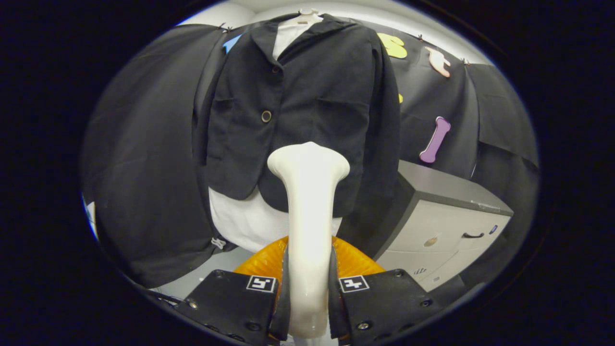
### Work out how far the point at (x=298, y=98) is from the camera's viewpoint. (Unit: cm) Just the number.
25.6

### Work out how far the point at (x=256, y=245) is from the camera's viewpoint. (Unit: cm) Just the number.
32.6

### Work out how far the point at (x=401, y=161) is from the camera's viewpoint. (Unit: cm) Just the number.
45.7

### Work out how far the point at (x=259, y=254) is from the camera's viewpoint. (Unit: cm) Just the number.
9.7

